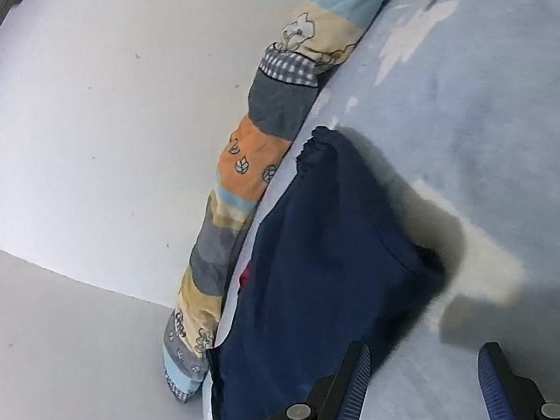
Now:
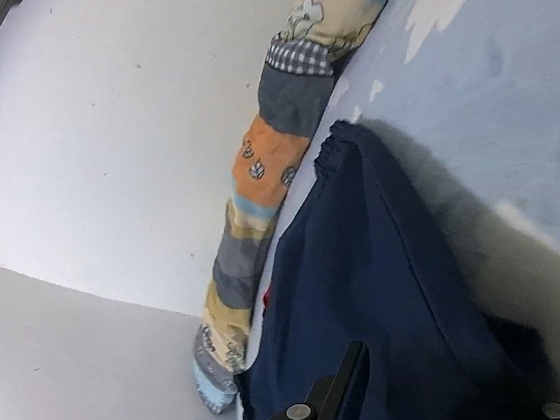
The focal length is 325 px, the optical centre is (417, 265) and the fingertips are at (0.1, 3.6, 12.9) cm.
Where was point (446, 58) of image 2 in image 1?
[405, 83]
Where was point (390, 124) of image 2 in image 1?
[359, 131]
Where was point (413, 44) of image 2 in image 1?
[383, 69]
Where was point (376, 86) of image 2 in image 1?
[351, 100]
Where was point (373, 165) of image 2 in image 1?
[349, 164]
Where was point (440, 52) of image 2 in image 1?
[401, 78]
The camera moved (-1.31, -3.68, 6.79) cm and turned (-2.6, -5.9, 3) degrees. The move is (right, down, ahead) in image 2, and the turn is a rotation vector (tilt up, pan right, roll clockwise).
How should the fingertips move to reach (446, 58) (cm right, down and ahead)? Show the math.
Same point in image 1: (405, 83)
Lens distortion: too large to triangulate
Depth ≈ 16.0 cm
Right of the camera ≈ 1.6 cm
Down from the camera ≈ -12.0 cm
From the fingertips = (right, down, depth) - fingertips = (1.6, -12.0, 16.0) - (0.1, 3.6, 12.9) = (1.5, -15.6, 3.1) cm
Between the fingers? no
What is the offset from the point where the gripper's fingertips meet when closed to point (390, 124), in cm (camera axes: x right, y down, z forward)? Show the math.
Same point in image 1: (359, 131)
Lens distortion: small
With the camera's turn undone = (359, 131) rotated by (2.6, 5.9, -3) degrees = (385, 118)
Disparity in y = 118 - 124 = -6 px, too small to triangulate
Depth ≈ 21.0 cm
Right of the camera ≈ -1.9 cm
Down from the camera ≈ -9.8 cm
From the fingertips = (right, down, depth) - fingertips = (-1.9, -9.8, 21.0) - (0.1, 3.6, 12.9) = (-2.0, -13.4, 8.1) cm
Between the fingers? no
